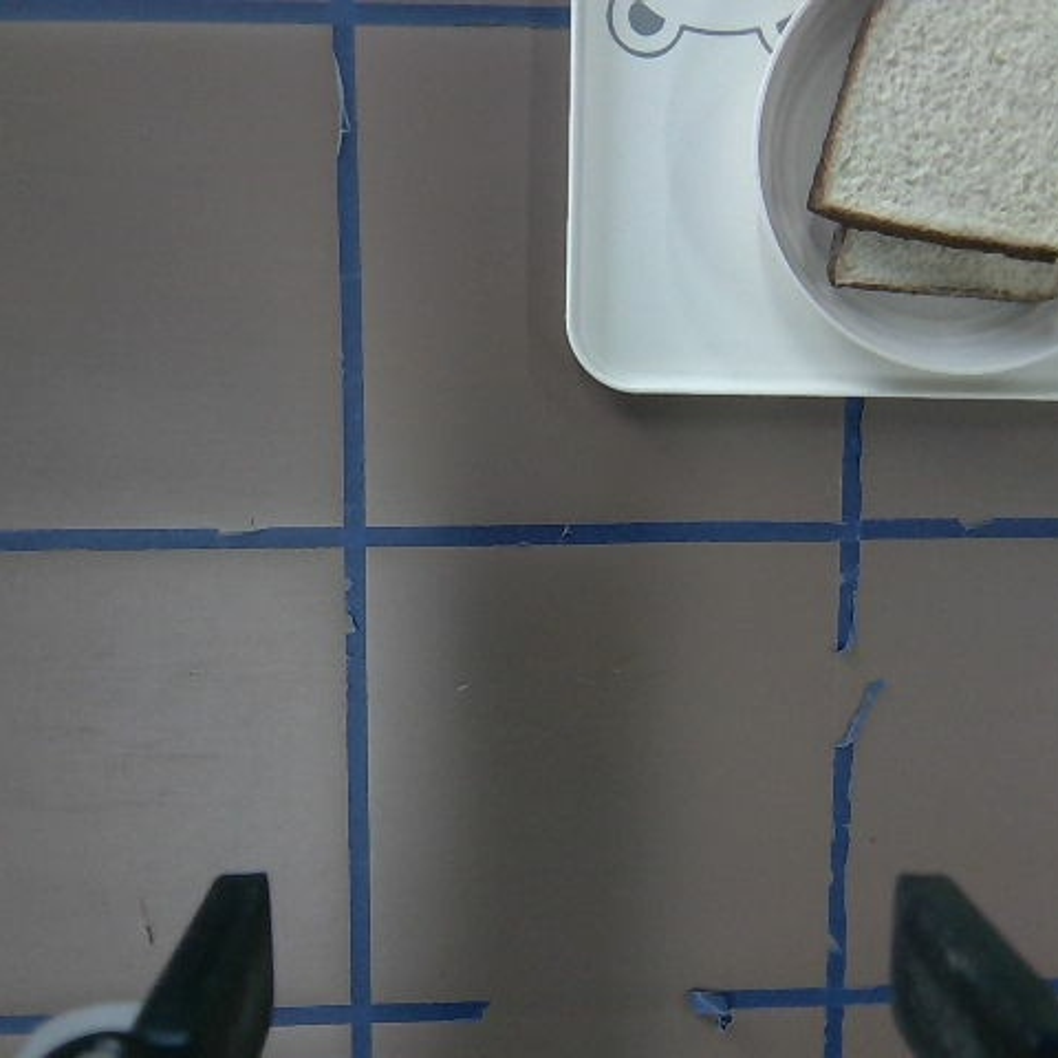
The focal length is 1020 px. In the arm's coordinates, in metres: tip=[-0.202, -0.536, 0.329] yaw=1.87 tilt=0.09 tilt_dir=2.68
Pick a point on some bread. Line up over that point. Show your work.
Bread: pixel (966, 100)
Where the gripper would land: (485, 619)
Offset right in the picture ≈ 0.212 m
Offset up in the picture ≈ 0.227 m
Picture right, in the arm's axes = (cos(yaw), sin(yaw)) = (cos(1.87), sin(1.87)) = (-0.295, 0.956)
Picture up, in the arm's axes = (-sin(yaw), cos(yaw)) = (-0.956, -0.295)
Move = offset right × picture right + offset up × picture up = 0.212 × (-0.295, 0.956) + 0.227 × (-0.956, -0.295) = (-0.280, 0.136) m
New position = tip + move = (-0.202, -0.536) + (-0.280, 0.136) = (-0.482, -0.400) m
Length of the move = √((-0.280)² + 0.136²) = 0.311 m
Lined up before the move (within 0.02 m)? 0.311 ≥ 0.02, so no
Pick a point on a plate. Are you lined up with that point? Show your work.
Plate: pixel (953, 336)
Where the gripper would land: (485, 619)
Offset right in the picture ≈ 0.228 m
Offset up in the picture ≈ 0.131 m
Picture right, in the arm's axes = (cos(yaw), sin(yaw)) = (cos(1.87), sin(1.87)) = (-0.295, 0.956)
Picture up, in the arm's axes = (-sin(yaw), cos(yaw)) = (-0.956, -0.295)
Move = offset right × picture right + offset up × picture up = 0.228 × (-0.295, 0.956) + 0.131 × (-0.956, -0.295) = (-0.192, 0.179) m
New position = tip + move = (-0.202, -0.536) + (-0.192, 0.179) = (-0.394, -0.357) m
Length of the move = √((-0.192)² + 0.179²) = 0.262 m
Lined up (within 0.02 m)? 0.262 ≥ 0.02, so no
